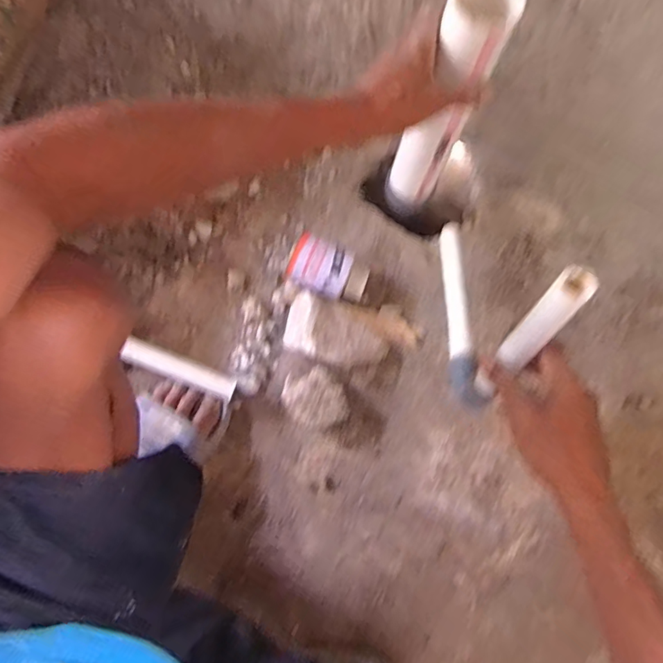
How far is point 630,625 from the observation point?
340 mm

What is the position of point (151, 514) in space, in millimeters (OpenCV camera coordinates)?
(-152, 155, 428)

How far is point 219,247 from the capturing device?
2.356ft

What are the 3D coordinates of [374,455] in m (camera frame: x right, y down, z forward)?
(0.057, 0.166, 0.674)

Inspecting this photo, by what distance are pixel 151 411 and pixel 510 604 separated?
0.505 meters

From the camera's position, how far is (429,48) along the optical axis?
42.3 cm

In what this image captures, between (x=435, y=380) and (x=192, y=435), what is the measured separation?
13.00 inches

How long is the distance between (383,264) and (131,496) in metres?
0.454

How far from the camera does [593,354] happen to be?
704 mm

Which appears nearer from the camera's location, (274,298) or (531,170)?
(531,170)

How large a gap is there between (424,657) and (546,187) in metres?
0.601

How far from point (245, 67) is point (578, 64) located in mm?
430

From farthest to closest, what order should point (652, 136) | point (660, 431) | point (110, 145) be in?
point (660, 431) → point (652, 136) → point (110, 145)

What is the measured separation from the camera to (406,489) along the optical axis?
2.179ft

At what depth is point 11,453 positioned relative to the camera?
0.857ft

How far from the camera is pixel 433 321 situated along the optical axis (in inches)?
28.14

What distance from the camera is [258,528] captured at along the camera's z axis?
642mm

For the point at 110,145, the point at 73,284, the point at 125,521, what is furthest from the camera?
the point at 125,521

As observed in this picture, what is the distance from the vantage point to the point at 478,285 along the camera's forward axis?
72.2 cm

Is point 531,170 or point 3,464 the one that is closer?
point 3,464

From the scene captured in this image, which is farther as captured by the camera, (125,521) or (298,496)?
(298,496)

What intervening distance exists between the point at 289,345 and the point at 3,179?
1.443 feet

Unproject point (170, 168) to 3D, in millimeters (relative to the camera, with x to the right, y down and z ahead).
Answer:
(-104, -105, 325)
